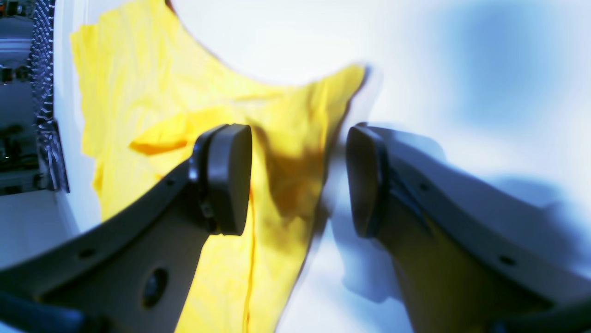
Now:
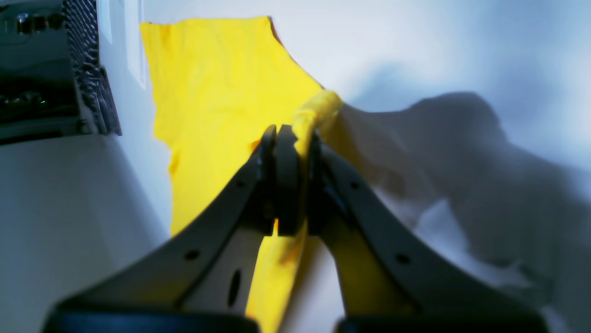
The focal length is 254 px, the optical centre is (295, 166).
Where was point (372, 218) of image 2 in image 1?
on the gripper
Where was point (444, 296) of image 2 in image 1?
on the gripper
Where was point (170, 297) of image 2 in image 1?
on the gripper
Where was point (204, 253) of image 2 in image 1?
on the gripper
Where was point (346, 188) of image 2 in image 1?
on the gripper
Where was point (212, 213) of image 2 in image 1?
on the gripper
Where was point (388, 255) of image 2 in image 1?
on the gripper
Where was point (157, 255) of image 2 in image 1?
on the gripper
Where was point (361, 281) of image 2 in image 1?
on the gripper
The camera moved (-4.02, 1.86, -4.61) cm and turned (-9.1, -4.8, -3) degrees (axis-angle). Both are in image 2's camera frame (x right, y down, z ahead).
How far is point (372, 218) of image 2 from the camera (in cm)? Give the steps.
In image 1: it moves with the camera, so can't triangulate
Depth by eye ≈ 7.0 cm
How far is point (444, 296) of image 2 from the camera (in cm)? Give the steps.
In image 1: it moves with the camera, so can't triangulate
Depth by eye ≈ 4.8 cm
